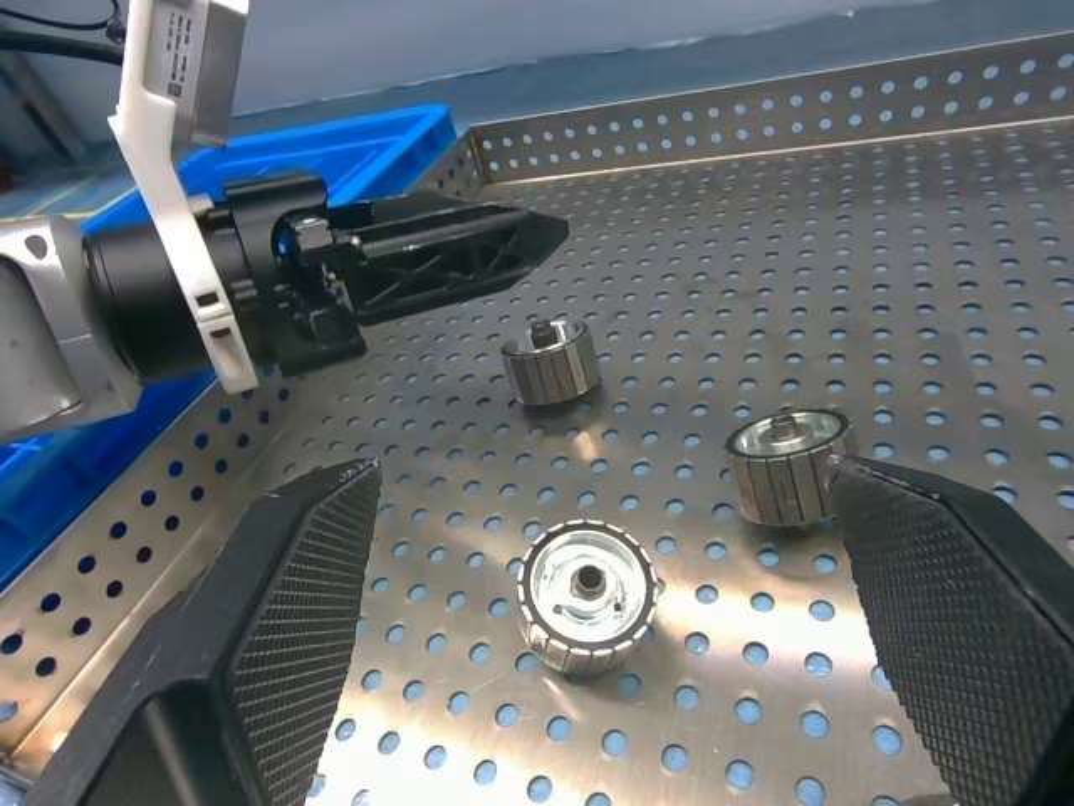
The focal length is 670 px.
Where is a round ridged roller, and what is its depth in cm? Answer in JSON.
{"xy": [766, 479], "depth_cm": 19.6}
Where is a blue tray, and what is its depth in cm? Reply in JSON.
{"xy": [400, 143], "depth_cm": 42.3}
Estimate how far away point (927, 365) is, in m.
0.25
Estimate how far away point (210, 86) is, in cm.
18.5
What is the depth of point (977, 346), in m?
0.25
